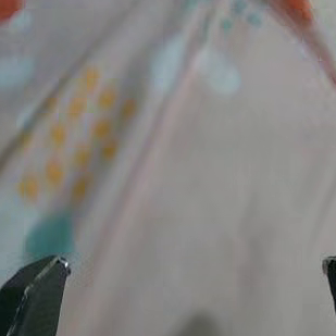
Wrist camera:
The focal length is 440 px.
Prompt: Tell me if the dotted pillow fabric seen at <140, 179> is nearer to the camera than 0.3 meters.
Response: Yes.

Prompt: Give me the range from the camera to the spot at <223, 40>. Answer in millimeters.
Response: Around 190 millimeters.

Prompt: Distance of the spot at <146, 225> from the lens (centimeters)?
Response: Around 14.4 centimeters.

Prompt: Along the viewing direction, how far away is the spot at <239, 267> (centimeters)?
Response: Around 14.3 centimeters.

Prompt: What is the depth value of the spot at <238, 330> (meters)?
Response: Around 0.133 meters.

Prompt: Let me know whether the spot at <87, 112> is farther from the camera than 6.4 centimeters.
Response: Yes.

